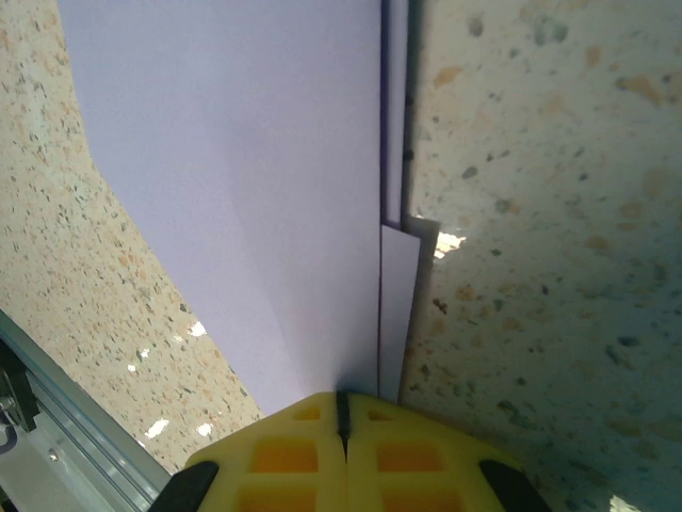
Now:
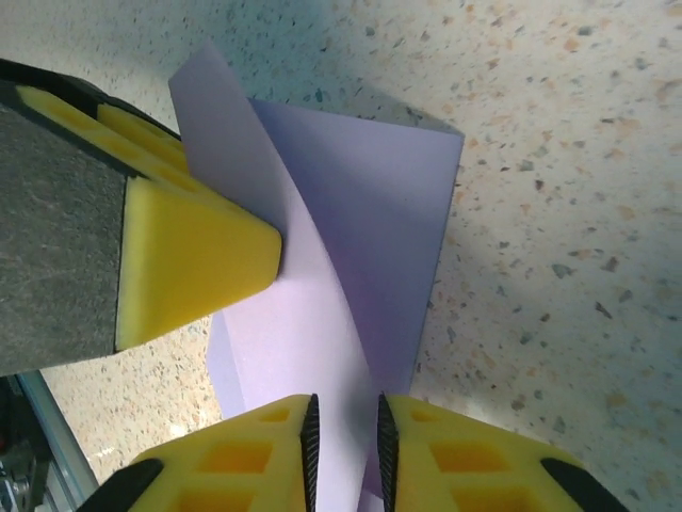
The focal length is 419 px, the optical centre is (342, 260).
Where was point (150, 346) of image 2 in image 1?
[42, 189]
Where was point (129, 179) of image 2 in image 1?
moved
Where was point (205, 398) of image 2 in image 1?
[122, 227]
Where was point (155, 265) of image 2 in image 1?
out of view
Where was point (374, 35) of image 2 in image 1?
out of view
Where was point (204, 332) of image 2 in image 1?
[85, 128]
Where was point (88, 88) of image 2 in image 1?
moved
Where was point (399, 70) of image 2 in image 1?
out of view
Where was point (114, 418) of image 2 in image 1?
[51, 301]
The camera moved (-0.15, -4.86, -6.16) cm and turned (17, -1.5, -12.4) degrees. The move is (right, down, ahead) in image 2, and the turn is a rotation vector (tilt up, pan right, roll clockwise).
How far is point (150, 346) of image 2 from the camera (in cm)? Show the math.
Same point in image 1: (42, 189)
Lens distortion: small
With the camera's turn undone = (42, 189) rotated by (-17, 1.5, 12.4) degrees = (74, 254)
Shift in y = 254 − 346 = -92 px
Pixels from centre = 254 − 260 = -6 px
Depth = (focal length × move down − pixels from centre × move ahead) / shift = (419 × (-4.86) − (-6) × (-6.16)) / (-92) = (-2036.34 − 36.96) / (-92) = -2073.3 / (-92) = 22.5 cm
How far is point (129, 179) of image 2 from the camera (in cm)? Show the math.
Same point in image 1: it moved, so can't triangulate
Depth ≈ 7.5 cm
